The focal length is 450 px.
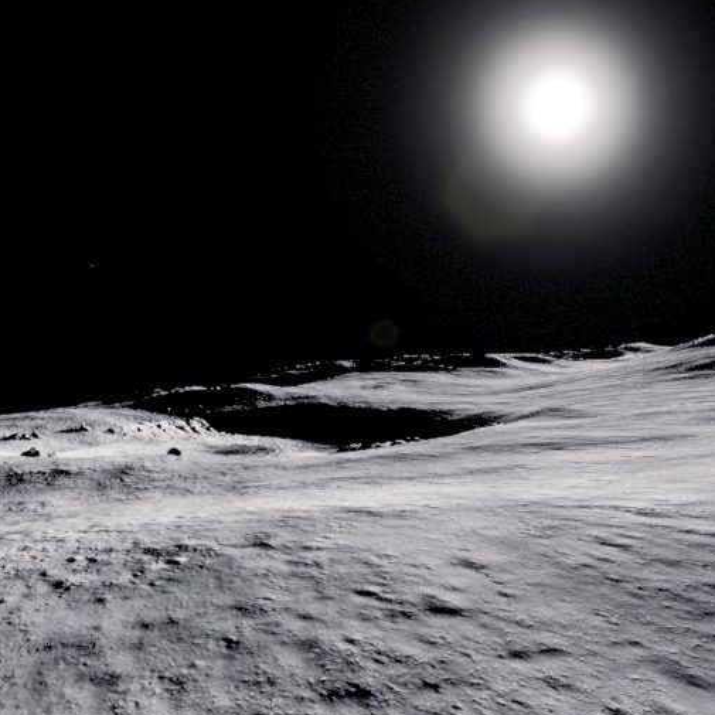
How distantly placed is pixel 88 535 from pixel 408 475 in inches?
1104

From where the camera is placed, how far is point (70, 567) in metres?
15.7

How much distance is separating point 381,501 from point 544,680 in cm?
1816

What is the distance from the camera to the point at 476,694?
789 cm

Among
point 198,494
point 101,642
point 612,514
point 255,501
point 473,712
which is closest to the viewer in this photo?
point 473,712

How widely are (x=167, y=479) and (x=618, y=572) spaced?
53.1 m

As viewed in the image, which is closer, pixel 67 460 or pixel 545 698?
pixel 545 698

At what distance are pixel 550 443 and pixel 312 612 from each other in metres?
49.2

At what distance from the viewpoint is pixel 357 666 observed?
8908 millimetres

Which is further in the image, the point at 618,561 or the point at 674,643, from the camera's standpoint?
the point at 618,561

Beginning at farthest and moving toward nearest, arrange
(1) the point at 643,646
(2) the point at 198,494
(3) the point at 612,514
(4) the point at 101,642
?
(2) the point at 198,494 > (3) the point at 612,514 > (4) the point at 101,642 > (1) the point at 643,646

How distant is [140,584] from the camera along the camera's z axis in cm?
1371

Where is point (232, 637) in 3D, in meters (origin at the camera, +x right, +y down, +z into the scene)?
(-3.01, 6.84, 10.22)

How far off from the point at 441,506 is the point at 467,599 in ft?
37.2

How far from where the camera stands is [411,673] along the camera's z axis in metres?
8.59

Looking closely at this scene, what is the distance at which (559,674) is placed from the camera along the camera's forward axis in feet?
27.3

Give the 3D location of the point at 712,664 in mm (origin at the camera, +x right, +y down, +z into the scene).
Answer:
(6662, 5853, 8352)

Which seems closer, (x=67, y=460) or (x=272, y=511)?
(x=272, y=511)

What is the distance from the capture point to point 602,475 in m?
30.6

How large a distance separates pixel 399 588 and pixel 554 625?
4046 millimetres

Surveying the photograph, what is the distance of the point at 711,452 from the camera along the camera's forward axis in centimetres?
3739

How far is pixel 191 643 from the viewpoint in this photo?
10.1 m

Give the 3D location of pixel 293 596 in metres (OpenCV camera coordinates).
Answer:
(-1.82, 6.89, 12.22)
